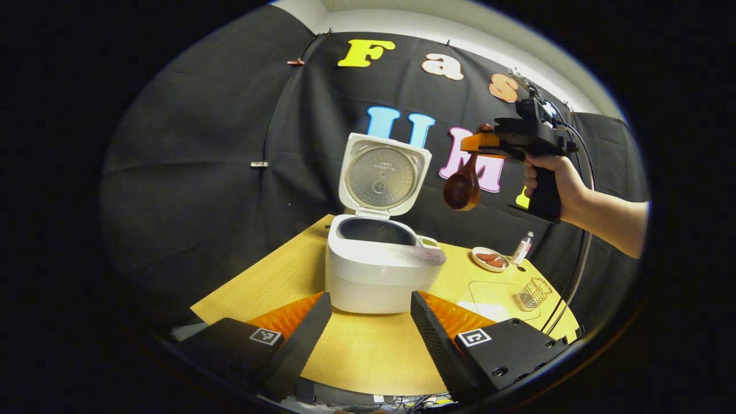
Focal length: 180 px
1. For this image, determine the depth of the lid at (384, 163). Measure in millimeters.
490 mm
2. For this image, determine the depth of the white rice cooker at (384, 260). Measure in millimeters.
285 mm
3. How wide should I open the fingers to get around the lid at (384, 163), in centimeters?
23.3 cm
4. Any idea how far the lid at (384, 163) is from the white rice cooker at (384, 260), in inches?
12.5 in
